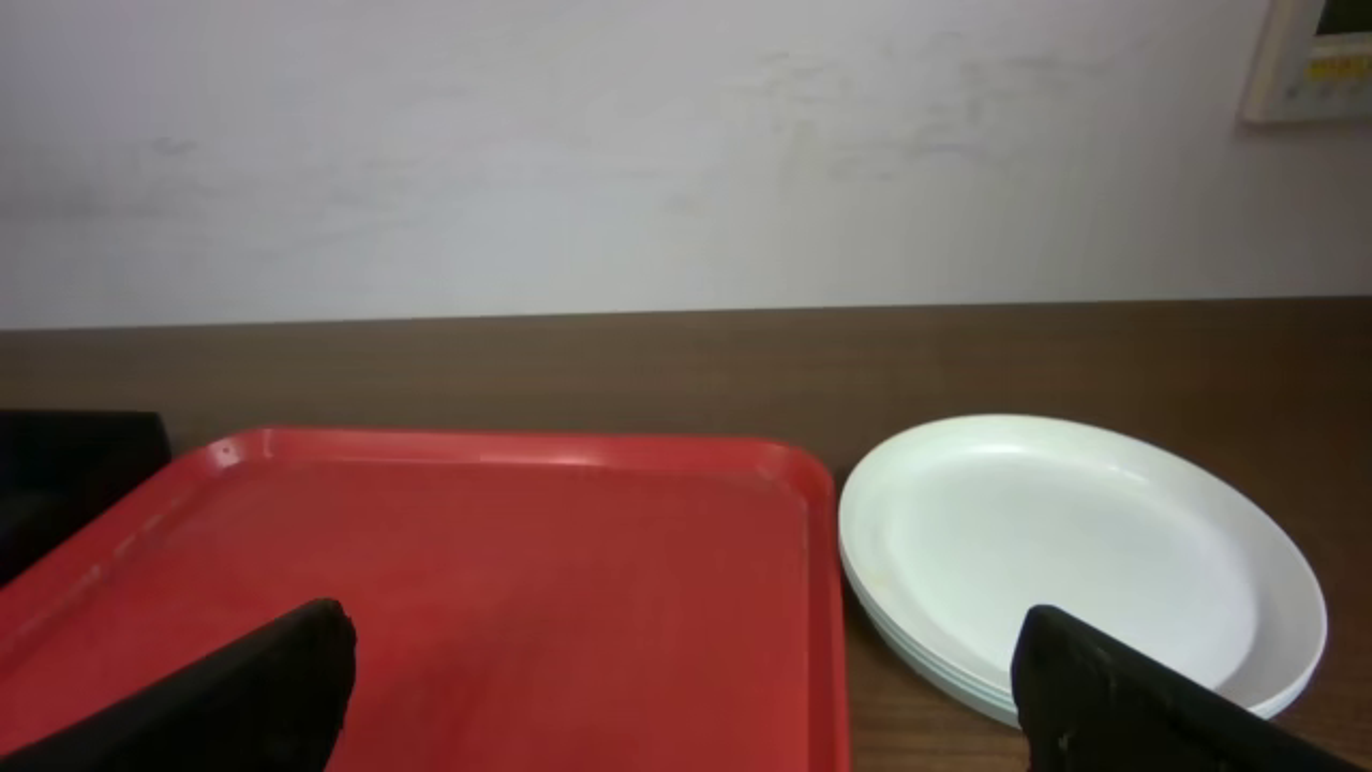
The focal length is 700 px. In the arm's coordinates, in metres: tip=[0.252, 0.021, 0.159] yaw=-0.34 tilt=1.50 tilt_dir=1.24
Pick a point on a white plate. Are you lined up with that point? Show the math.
White plate: at (1012, 513)
Going straight down, the gripper lands: below the image
Gap right in the image ~ 0.154 m
Gap up in the image ~ 0.210 m
Image right, in the arm's axes = (cos(yaw), sin(yaw)) = (cos(-0.34), sin(-0.34)) = (0.943, -0.333)
Image up, in the arm's axes = (-sin(yaw), cos(yaw)) = (0.333, 0.943)
Move = gap right * image right + gap up * image up = 0.154 * (0.943, -0.333) + 0.210 * (0.333, 0.943) = (0.215, 0.147) m
Target = tip + move = (0.252, 0.021) + (0.215, 0.147) = (0.467, 0.168) m
Length of the move = sqrt(0.215**2 + 0.147**2) = 0.260 m
Lined up (within 0.02 m)? 0.260 >= 0.02, so no
